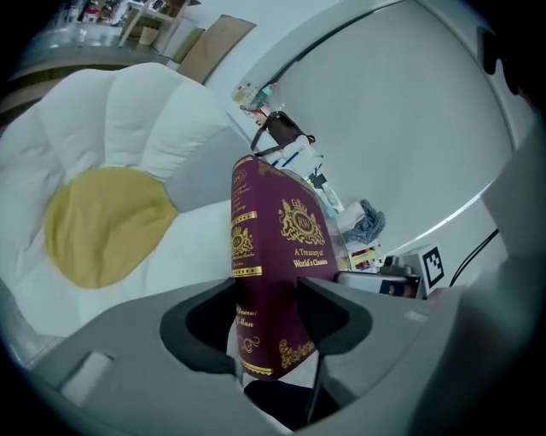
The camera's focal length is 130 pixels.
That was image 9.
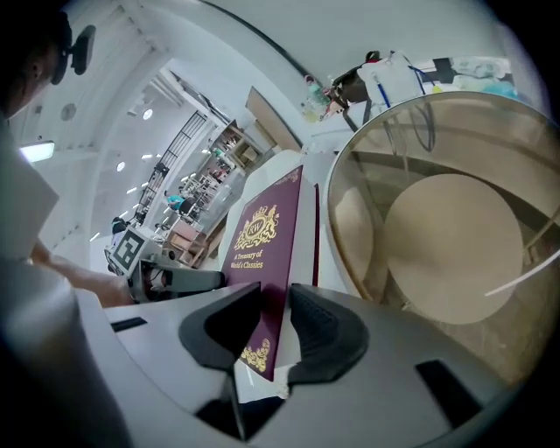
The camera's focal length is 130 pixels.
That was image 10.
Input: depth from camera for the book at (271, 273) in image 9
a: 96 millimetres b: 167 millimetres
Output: a
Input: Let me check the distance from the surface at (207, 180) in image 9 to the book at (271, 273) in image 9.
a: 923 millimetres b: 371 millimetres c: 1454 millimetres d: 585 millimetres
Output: b
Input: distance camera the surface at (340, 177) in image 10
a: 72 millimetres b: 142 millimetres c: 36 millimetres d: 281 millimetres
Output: d
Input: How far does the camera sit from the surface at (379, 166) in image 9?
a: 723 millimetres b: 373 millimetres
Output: a
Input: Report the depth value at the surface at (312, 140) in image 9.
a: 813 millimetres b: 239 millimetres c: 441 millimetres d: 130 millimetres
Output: a
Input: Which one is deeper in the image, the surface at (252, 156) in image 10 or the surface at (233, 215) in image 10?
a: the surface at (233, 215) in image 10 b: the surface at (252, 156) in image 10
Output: b
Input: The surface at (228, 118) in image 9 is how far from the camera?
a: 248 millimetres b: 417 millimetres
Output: b
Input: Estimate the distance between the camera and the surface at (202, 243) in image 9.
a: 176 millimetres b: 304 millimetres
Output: b
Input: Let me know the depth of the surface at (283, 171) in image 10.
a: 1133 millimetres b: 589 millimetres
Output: b
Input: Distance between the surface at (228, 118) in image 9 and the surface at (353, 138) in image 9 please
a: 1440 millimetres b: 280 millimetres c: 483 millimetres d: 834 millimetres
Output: d
